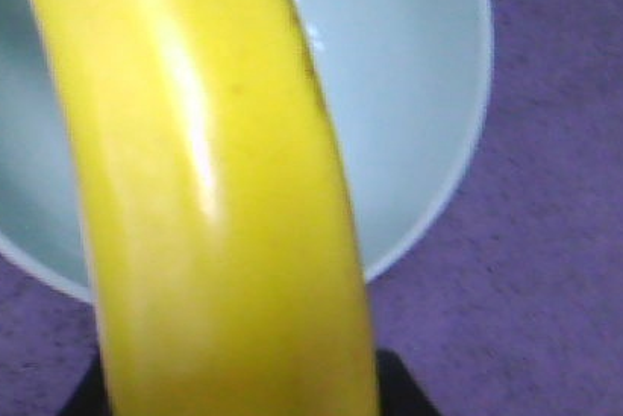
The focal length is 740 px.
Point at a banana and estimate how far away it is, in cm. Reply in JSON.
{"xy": [235, 328], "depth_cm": 7.6}
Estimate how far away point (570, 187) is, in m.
0.411
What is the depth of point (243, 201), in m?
0.076
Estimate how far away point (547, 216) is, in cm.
40.1
